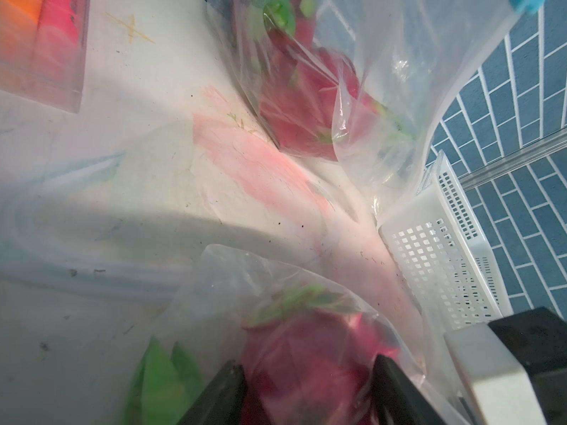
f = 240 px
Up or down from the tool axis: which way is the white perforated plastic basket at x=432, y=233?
Down.

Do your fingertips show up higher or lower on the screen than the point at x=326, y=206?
Lower.

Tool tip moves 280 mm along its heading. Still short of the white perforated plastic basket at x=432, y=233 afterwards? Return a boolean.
False

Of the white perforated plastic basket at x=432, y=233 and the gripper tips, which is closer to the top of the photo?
The white perforated plastic basket at x=432, y=233.

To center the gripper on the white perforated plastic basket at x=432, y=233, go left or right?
Right.

